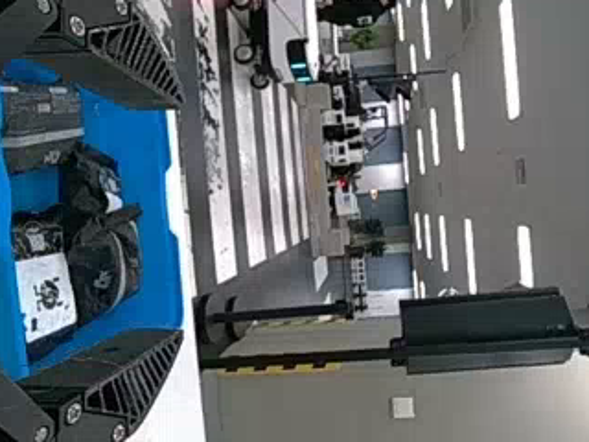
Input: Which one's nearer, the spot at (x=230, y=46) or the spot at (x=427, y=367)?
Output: spot at (x=427, y=367)
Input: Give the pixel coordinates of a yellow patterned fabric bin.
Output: Not in this picture.
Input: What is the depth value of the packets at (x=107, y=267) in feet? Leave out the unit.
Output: 1.3
